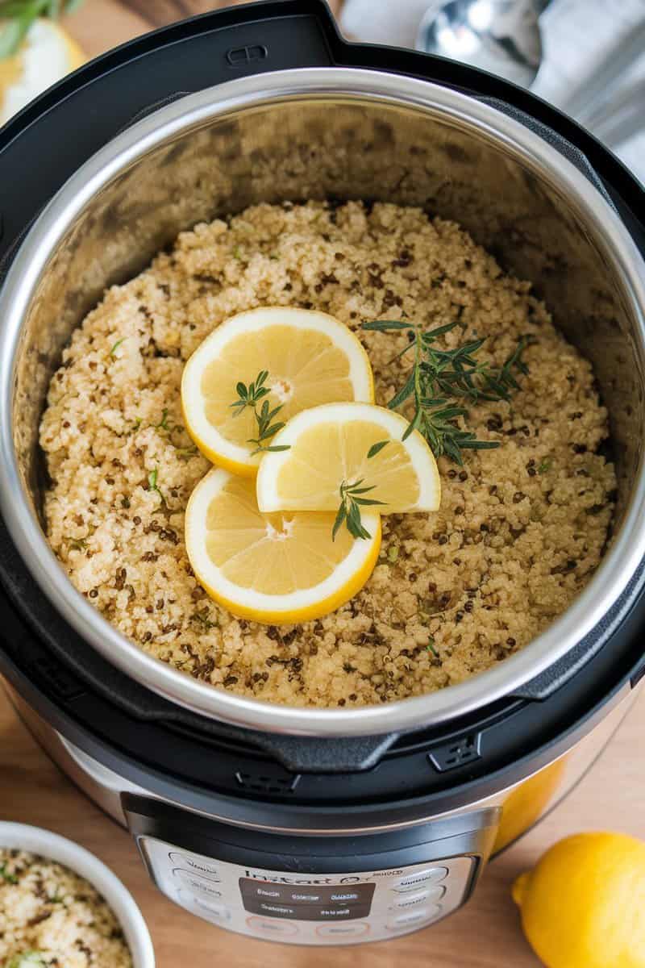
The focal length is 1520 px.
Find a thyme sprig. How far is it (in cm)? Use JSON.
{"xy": [449, 385], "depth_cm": 58.9}
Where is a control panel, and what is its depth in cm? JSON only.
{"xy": [308, 897], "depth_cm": 55.8}
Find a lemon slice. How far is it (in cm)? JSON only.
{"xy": [272, 553], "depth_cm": 55.4}
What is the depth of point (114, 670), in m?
0.498
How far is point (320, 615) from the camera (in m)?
0.550
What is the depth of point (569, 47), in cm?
71.2
